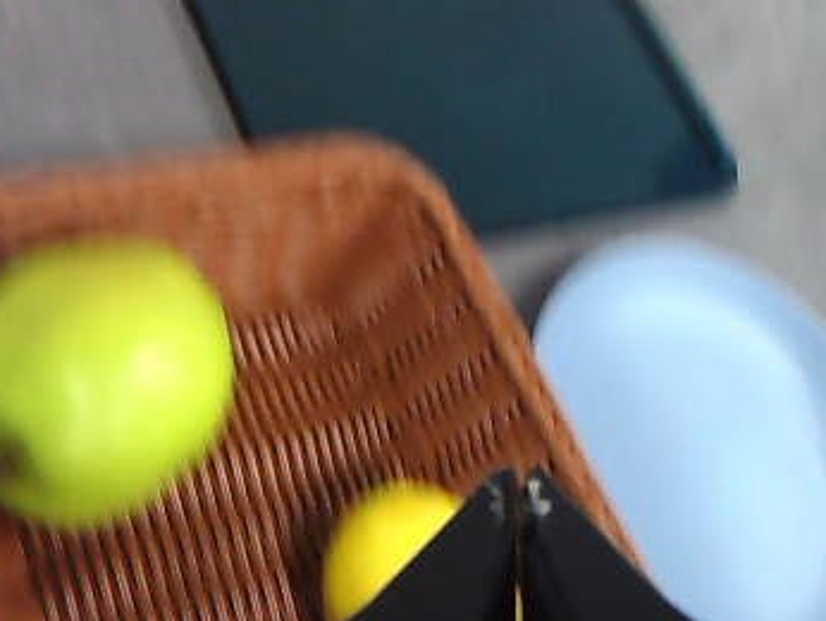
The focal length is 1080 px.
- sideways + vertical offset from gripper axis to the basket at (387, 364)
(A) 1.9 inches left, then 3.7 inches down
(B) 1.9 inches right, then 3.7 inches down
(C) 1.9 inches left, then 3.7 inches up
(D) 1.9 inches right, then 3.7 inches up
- A
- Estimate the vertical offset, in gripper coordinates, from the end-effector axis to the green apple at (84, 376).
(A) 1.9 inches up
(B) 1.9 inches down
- B
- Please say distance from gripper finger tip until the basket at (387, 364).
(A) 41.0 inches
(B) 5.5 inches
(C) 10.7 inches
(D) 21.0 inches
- C
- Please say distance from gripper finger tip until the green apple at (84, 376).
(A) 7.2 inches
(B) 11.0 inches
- A
